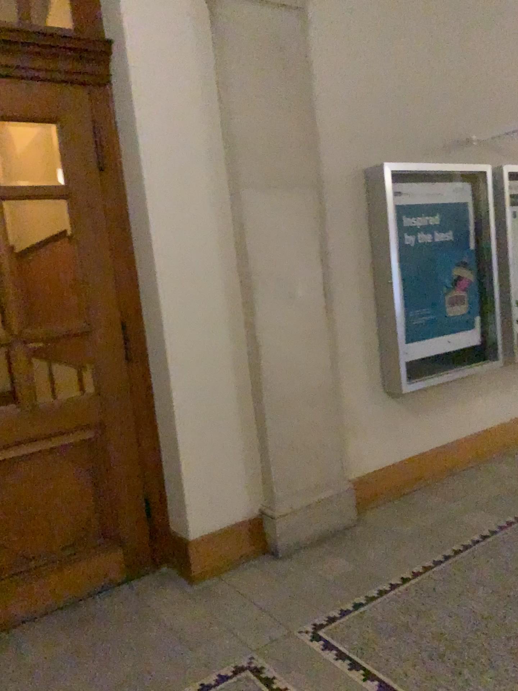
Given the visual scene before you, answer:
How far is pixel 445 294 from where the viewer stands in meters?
4.11

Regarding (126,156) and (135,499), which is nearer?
(126,156)

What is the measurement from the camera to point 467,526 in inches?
130

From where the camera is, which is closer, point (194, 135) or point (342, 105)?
point (194, 135)

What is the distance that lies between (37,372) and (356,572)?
192cm

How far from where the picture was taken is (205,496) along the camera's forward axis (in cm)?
314

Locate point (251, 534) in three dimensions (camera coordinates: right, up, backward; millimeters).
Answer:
(-40, -1126, -3281)

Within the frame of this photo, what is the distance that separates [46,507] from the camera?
291 centimetres

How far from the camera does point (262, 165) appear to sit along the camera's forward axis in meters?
3.14

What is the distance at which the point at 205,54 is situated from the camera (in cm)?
304

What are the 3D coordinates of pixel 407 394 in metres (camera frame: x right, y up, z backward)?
(1.04, -0.39, -3.98)

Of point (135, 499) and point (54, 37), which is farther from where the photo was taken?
point (135, 499)

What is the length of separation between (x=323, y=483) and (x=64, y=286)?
1.87 m

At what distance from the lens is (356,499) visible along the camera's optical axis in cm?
367

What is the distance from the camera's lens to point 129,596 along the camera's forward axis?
117 inches

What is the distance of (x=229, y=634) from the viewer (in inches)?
101

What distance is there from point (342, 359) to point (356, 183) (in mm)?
1133

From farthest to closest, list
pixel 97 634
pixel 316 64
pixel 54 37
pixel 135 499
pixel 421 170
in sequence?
1. pixel 421 170
2. pixel 316 64
3. pixel 135 499
4. pixel 54 37
5. pixel 97 634

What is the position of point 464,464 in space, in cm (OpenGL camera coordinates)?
(154, -95, -428)

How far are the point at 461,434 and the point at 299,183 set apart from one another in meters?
2.34

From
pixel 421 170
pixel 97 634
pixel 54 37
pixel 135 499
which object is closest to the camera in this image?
pixel 97 634

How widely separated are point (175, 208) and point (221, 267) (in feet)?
1.34

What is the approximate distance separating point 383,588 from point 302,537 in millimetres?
654
